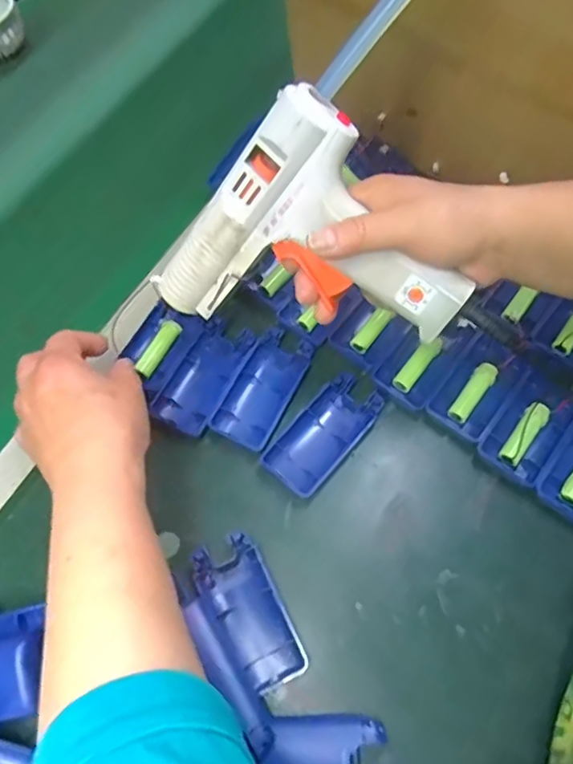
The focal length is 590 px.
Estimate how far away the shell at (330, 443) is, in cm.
42.8
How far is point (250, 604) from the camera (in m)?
0.371
